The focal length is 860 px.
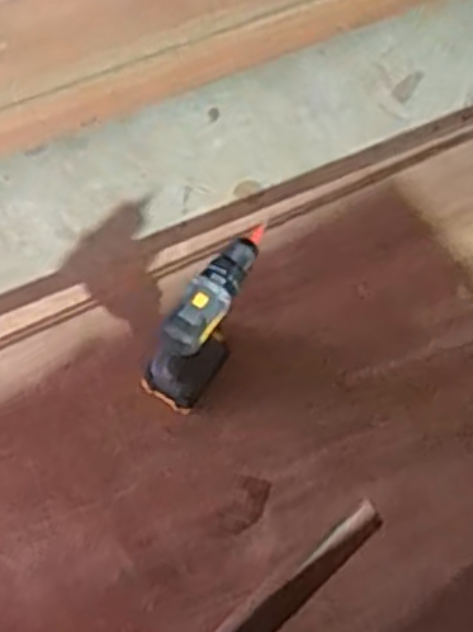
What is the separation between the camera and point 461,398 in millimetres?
1216

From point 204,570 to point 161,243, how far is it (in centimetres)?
53.2

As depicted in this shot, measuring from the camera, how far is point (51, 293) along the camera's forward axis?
1264 millimetres

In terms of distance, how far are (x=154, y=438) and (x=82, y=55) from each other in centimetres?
60.3

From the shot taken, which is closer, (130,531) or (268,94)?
(130,531)

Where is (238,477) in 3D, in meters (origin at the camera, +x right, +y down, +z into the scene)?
(0.002, 0.209, 1.116)

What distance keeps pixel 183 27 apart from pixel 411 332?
1.858 feet

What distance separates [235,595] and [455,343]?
0.47 metres

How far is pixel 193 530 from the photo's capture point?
1083 millimetres

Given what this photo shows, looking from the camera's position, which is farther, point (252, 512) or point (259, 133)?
point (259, 133)

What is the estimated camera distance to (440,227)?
1.30m

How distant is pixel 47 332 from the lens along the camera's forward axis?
1.19 meters

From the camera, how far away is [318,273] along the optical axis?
1.26 meters

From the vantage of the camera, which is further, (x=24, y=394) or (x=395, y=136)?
(x=395, y=136)

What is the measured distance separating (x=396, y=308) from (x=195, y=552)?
453 mm

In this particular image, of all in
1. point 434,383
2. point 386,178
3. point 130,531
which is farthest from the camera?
point 386,178

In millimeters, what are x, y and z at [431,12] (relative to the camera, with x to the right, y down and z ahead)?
(351, -545, 1570)

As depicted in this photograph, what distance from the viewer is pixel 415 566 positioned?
1099 mm

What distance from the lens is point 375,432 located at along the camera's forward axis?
116.5 cm

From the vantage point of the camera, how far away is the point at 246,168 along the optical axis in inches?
59.36

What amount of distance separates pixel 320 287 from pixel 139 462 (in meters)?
0.37

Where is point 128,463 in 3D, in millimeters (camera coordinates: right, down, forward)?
(-140, 191, 1110)

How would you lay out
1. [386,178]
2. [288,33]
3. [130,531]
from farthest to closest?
[288,33] → [386,178] → [130,531]
